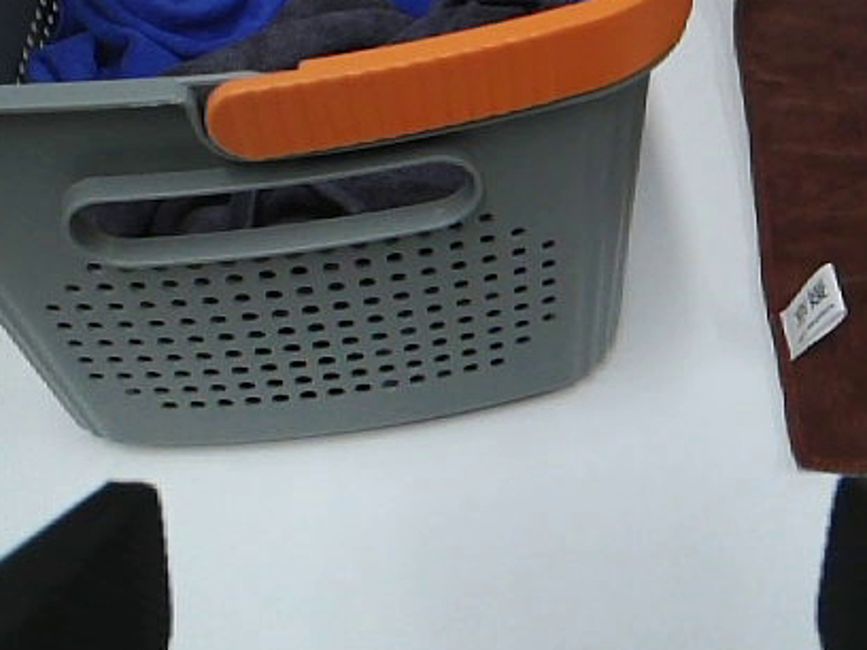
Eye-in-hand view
- Tell me how much farther the gripper must advance to line up with the blue cloth located at column 137, row 11. Measure in mm.
= 378
- Give the straight-line distance between the grey basket located at column 477, row 298 and the tool tip. Measure in mm.
= 242
- How much do I need to move up or down, in my own frame, to center the gripper on the blue cloth located at column 137, row 11, in mm?
= 17 up
- Measure the sideways offset of the blue cloth located at column 137, row 11 from the jaws. Measure in mm.
= 152 to the left
